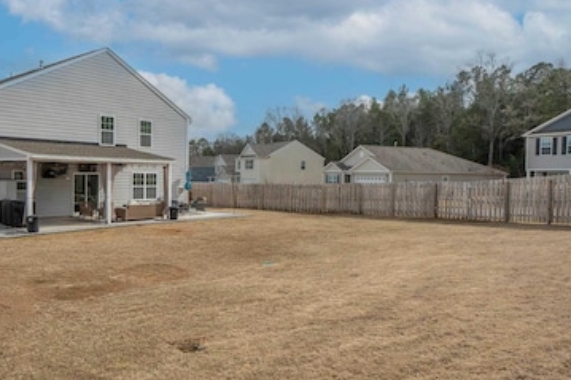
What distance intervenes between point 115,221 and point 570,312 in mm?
15548

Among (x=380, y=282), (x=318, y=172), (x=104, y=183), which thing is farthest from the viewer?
(x=318, y=172)

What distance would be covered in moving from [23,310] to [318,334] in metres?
3.96

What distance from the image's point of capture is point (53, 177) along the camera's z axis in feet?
63.9

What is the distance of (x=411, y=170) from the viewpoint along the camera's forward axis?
157 feet

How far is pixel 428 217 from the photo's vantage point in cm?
2324

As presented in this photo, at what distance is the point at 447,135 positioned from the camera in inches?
2574

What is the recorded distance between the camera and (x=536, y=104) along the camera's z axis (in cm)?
5636

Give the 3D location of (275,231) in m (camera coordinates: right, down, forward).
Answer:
(-0.37, 1.36, 17.11)

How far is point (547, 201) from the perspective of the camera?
64.5 feet

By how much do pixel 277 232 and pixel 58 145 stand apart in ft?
30.7

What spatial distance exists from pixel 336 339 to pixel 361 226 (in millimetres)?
13841

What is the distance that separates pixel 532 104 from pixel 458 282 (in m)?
53.5

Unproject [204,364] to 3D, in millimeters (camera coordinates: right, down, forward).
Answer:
(-766, 1633, 4752)

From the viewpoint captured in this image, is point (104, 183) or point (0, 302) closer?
point (0, 302)

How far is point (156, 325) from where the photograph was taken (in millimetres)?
5968

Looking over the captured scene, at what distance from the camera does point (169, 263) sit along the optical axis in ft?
34.4

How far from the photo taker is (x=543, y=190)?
19788mm

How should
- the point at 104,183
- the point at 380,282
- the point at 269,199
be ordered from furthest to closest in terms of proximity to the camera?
the point at 269,199 > the point at 104,183 > the point at 380,282

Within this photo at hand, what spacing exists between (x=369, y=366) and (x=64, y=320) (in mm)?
3727

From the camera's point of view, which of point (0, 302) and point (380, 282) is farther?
point (380, 282)

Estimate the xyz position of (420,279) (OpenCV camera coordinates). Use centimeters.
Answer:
(218, 147, 896)

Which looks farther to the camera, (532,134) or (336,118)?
(336,118)
